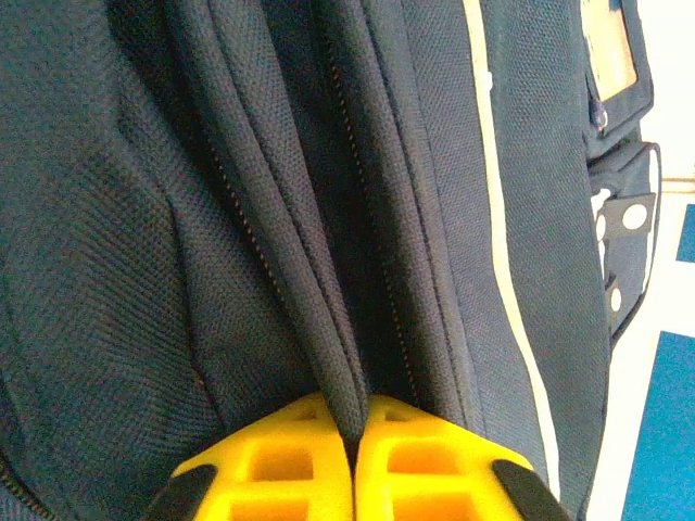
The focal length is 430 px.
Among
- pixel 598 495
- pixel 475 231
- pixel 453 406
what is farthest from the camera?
pixel 598 495

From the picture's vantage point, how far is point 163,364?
7.2 centimetres

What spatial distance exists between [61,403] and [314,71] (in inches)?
2.74

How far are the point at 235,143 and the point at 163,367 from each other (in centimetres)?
4.0

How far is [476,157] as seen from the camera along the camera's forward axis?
10.8 centimetres

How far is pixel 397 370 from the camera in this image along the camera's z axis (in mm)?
88

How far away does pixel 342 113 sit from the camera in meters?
0.08

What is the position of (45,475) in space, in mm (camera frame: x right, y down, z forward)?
(-51, 37, 71)

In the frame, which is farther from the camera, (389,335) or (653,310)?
(653,310)

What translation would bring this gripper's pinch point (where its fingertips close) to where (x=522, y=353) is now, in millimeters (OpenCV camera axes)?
(50, -7, 32)

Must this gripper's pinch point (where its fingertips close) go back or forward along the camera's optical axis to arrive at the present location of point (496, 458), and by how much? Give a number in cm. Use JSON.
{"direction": "back", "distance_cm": 2.9}

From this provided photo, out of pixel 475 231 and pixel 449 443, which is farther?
pixel 475 231

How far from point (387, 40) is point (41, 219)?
0.198 ft

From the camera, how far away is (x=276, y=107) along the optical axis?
6.7cm

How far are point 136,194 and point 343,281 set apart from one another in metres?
0.04

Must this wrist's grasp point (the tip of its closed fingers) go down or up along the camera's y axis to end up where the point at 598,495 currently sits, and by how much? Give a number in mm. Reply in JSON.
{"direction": "down", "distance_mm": 308}

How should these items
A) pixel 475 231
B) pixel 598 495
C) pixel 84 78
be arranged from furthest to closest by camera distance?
pixel 598 495
pixel 475 231
pixel 84 78

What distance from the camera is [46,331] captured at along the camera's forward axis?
6.4cm

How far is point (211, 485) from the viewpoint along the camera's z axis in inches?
2.31

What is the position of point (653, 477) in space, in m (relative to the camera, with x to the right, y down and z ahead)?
(0.422, 0.303, 0.585)

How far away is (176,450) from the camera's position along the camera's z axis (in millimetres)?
75

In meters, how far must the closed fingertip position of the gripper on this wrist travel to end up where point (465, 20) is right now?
0.10

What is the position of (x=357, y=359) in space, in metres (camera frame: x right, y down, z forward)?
(0.002, 0.018, 0.077)

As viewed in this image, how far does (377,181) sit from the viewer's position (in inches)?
3.02

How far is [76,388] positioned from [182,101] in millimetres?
49

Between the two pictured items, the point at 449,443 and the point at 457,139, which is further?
the point at 457,139
